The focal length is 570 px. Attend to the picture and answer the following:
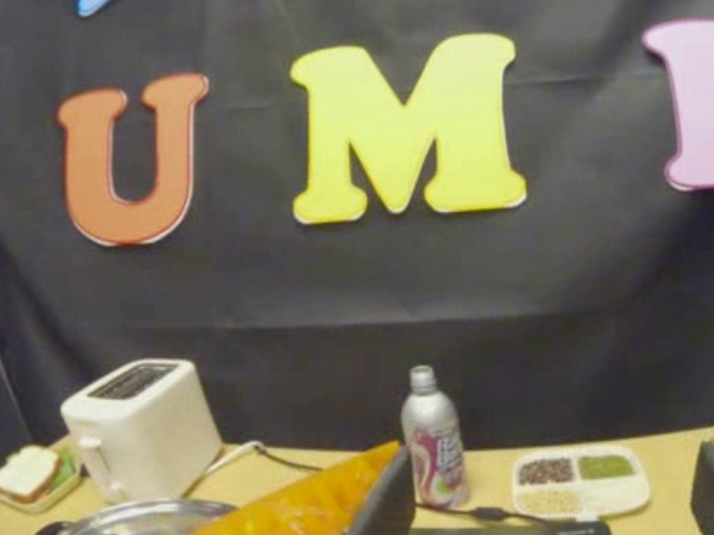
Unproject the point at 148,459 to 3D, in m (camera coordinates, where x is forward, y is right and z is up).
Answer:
(0.630, -0.284, -0.266)

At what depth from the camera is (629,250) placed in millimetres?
733

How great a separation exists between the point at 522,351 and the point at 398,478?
71.9cm

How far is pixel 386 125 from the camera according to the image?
827 millimetres

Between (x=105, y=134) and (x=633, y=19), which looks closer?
(x=633, y=19)

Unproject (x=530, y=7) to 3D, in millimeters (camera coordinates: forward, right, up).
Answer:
(736, 239, 452)

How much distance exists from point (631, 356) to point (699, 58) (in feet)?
1.765

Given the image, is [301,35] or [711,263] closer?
[711,263]

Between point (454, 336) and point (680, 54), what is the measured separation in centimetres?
60.1

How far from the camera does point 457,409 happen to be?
2.833 feet

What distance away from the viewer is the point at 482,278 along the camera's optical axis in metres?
0.816

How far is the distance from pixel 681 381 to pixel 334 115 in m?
0.723

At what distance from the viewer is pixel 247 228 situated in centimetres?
90.1

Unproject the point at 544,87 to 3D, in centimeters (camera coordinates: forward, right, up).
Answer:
(74.7, 26.4, 30.3)

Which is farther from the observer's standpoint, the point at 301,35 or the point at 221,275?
the point at 221,275

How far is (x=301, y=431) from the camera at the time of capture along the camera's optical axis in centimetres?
94.8

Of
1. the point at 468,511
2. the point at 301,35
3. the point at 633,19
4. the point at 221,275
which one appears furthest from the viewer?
the point at 221,275

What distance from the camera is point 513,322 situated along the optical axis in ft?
2.660

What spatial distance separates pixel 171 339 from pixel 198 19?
2.054 feet

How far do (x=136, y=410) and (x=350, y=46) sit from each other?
661 mm

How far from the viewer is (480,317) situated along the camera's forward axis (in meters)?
0.824

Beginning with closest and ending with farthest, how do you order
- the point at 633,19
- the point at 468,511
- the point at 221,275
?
the point at 468,511
the point at 633,19
the point at 221,275

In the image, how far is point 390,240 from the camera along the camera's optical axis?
85.0cm
